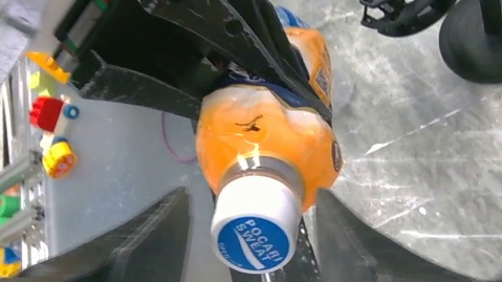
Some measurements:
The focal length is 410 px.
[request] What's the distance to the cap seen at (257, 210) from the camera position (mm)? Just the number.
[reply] 132
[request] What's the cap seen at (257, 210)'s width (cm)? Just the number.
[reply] 2.8
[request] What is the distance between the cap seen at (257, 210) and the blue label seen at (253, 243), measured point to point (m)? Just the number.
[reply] 0.013
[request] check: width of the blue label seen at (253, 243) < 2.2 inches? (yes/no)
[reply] Yes.
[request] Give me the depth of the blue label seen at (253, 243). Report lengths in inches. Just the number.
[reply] 5.4
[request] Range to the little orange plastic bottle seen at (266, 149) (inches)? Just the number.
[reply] 6.1
